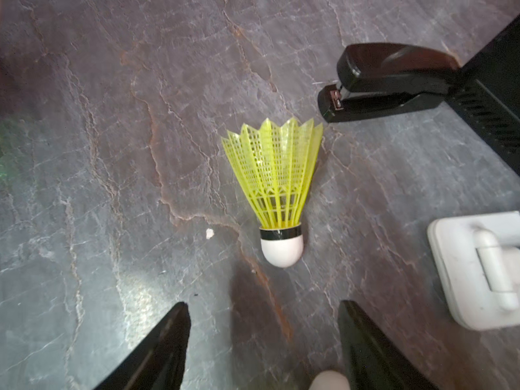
In the eye-in-hand camera, how far vertically is the shuttlecock at (274, 189) from the gripper's approach line in cm? Answer in JSON. Count down as positive.
Answer:
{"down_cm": -3.6}
How far to go forward till I'm level with the shuttlecock at (274, 189) in cm? Answer in JSON.
Answer:
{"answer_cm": 4.4}
Give me the side offset to the shuttlecock at (274, 189), measured from the fingertips. Give it in cm. Answer in JSON. Count left as positive.
Answer:
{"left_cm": -0.5}
Ignoring left-right and up-down, how far ahead of the fingers along the approach axis is the stapler at (391, 82) in cm? Answer in JSON.
Answer:
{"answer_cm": 10.5}
In the wrist cam, what up/down offset separates the end effector's pointing axis from the stapler at (391, 82) in cm? Answer in JSON. Use signs: + is down.
Answer:
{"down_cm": -8.3}
